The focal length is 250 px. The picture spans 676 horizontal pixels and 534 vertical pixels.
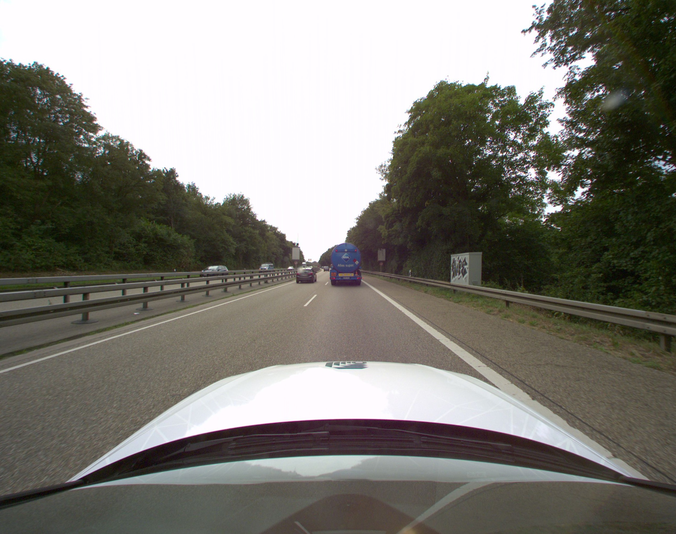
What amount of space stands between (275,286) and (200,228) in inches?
1303

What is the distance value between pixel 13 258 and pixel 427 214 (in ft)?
99.6

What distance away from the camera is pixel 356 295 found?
531 inches

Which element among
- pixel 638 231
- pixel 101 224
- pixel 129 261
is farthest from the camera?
pixel 129 261

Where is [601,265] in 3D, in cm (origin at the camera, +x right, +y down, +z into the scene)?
(970, 1, 950)

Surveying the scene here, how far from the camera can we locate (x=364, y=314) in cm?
806

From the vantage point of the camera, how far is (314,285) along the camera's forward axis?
20983 mm

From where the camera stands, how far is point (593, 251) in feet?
28.3

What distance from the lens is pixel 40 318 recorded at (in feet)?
18.0

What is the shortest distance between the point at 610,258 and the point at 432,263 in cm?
1178

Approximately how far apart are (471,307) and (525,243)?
1128 cm

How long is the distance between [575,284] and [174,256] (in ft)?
137

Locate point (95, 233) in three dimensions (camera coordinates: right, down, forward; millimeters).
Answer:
(-24728, -3186, 25276)

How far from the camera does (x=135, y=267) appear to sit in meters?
30.3

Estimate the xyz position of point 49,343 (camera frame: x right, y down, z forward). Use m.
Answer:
(-6.04, 1.59, 5.21)

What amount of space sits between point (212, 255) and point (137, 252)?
56.0ft

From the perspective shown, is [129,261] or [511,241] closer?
[511,241]

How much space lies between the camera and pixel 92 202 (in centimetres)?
2499

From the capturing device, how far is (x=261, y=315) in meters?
8.09

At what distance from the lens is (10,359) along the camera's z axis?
4.42 metres

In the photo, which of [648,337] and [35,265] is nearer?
[648,337]

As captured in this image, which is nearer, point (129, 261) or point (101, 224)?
point (101, 224)

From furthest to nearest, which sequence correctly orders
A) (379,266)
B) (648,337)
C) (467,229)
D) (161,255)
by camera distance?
(379,266), (161,255), (467,229), (648,337)
